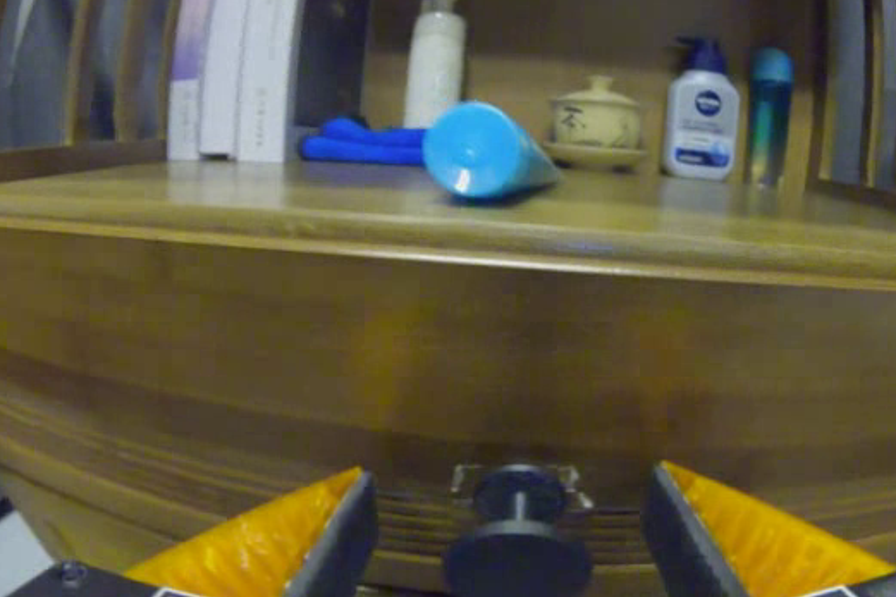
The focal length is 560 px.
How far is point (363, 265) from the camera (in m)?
0.131
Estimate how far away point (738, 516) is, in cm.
11.1
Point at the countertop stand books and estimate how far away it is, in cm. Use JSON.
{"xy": [272, 19], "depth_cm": 30.4}
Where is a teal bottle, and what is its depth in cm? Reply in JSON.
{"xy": [769, 112], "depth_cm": 43.7}
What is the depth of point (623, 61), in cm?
44.7
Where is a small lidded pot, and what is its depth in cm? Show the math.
Position in the image: (597, 117)
Edges: (551, 117), (641, 128)
Size in pixels = √((641 − 551)² + (128 − 117)²) = 91 px
Real size ≈ 6.9 cm
Depth = focal length × real size / size in pixels = 560 × 6.9 / 91 = 42.5 cm
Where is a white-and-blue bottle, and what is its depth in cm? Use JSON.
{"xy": [700, 116], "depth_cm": 42.3}
